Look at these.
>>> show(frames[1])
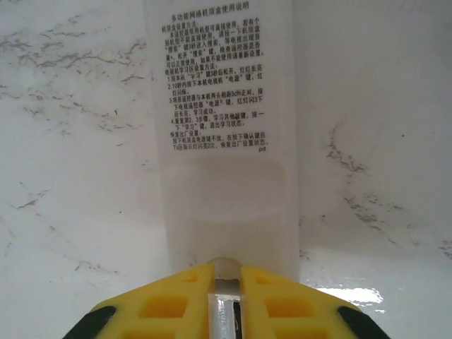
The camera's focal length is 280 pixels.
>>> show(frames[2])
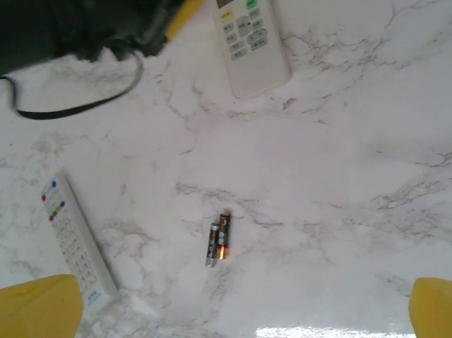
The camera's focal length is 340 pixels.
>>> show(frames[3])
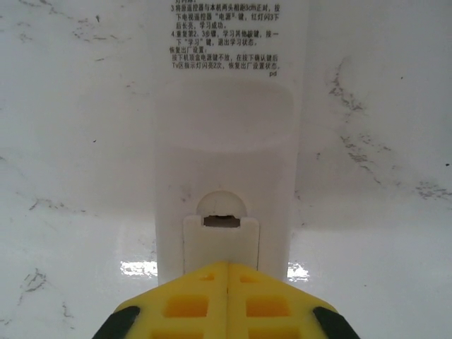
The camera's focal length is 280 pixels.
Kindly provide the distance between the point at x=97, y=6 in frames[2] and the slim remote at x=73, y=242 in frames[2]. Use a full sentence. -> The segment joining the point at x=97, y=6 in frames[2] and the slim remote at x=73, y=242 in frames[2] has a length of 31.9 centimetres.
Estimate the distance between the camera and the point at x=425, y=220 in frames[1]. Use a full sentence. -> The camera sees the point at x=425, y=220 in frames[1] at a depth of 9.6 centimetres.
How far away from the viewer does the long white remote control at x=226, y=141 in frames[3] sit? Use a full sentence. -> Relative to the camera, the long white remote control at x=226, y=141 in frames[3] sits at a depth of 8.6 centimetres.
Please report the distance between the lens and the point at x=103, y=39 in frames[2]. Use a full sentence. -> The point at x=103, y=39 in frames[2] is at a depth of 19.8 centimetres.
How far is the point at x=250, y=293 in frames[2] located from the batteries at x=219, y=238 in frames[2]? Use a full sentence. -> The vector from the point at x=250, y=293 in frames[2] to the batteries at x=219, y=238 in frames[2] has a length of 5.9 centimetres.
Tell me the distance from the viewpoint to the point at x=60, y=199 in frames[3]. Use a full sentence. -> The point at x=60, y=199 in frames[3] sits 11.4 centimetres from the camera.
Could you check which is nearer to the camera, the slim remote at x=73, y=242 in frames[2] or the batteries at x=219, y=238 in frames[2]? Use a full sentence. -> Between the slim remote at x=73, y=242 in frames[2] and the batteries at x=219, y=238 in frames[2], the lens is nearest to the batteries.
